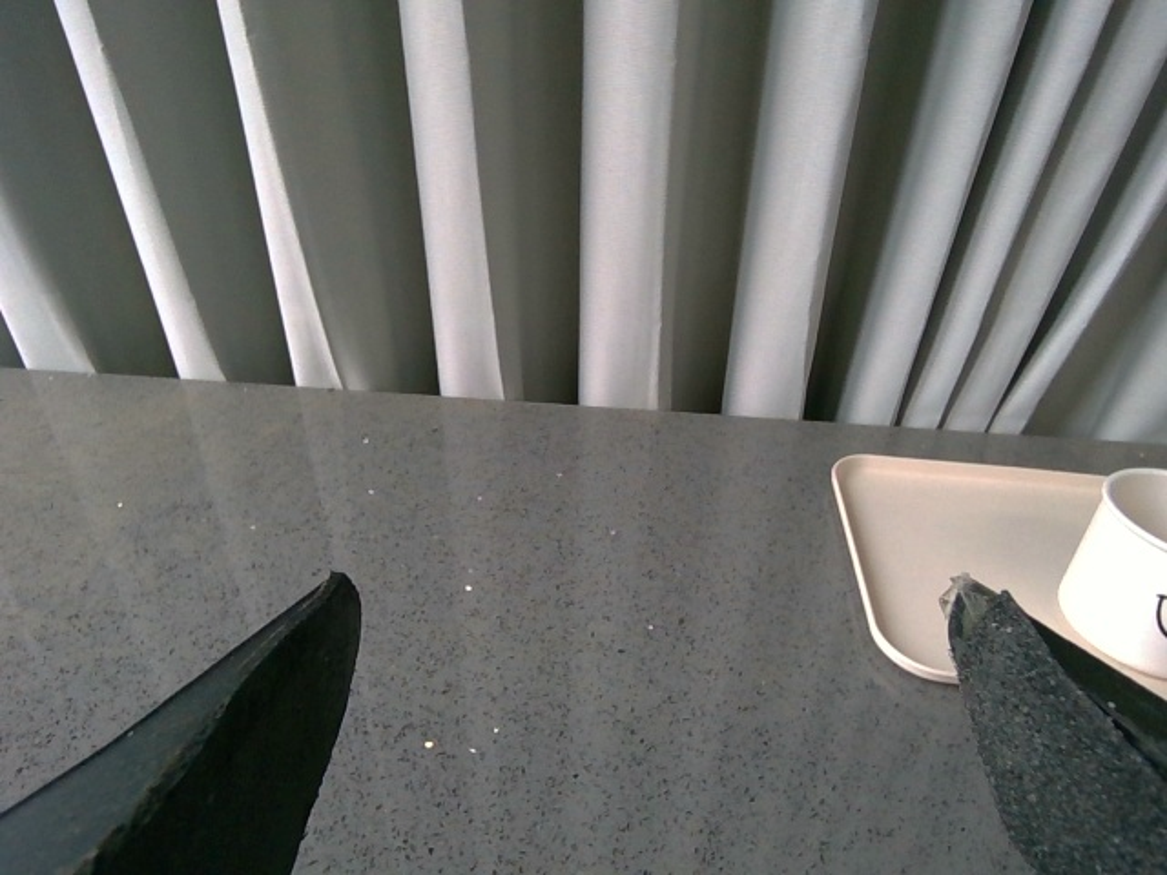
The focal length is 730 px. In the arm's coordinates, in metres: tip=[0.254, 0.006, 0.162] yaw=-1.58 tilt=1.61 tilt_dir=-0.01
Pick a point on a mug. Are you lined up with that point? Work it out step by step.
Mug: at (1113, 593)
Going straight down, the gripper lands: below the picture
Offset right in the picture ≈ 0.277 m
Offset up in the picture ≈ 0.222 m
Picture right, in the arm's axes = (cos(yaw), sin(yaw)) = (cos(-1.58), sin(-1.58)) = (-0.009, -1.000)
Picture up, in the arm's axes = (-sin(yaw), cos(yaw)) = (1.000, -0.009)
Move = offset right × picture right + offset up × picture up = 0.277 × (-0.009, -1.000) + 0.222 × (1.000, -0.009) = (0.220, -0.279) m
Target = tip + move = (0.254, 0.006) + (0.220, -0.279) = (0.474, -0.273) m
Length of the move = √(0.220² + (-0.279)²) = 0.355 m
Lined up (within 0.02 m)? 0.355 ≥ 0.02, so no
